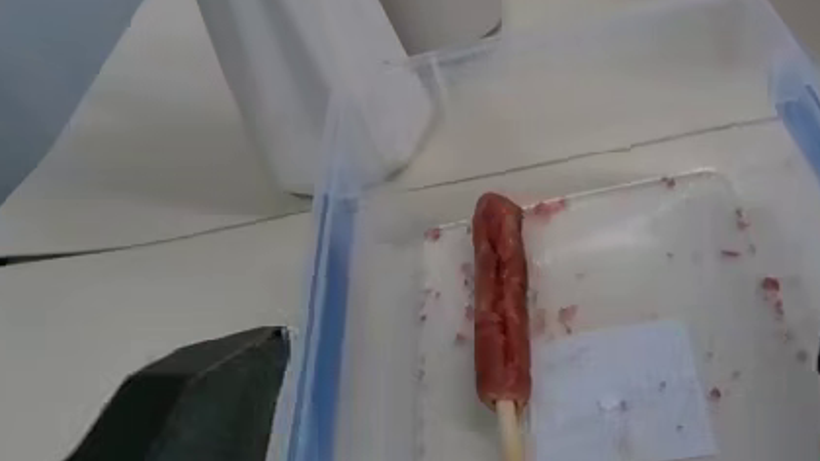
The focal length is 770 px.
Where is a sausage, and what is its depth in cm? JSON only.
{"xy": [502, 348], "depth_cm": 23.8}
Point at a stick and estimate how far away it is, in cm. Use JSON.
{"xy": [508, 415], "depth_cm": 22.8}
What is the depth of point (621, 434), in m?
0.22
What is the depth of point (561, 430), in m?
0.23
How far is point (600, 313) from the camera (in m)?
0.25
